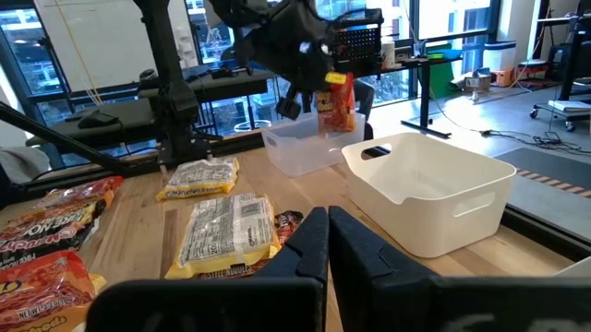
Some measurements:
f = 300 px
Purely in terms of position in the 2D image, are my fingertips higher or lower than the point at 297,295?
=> higher
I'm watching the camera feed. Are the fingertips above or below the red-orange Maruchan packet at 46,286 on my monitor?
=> above
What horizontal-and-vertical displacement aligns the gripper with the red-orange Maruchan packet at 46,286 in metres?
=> left: 0.241 metres, down: 0.140 metres
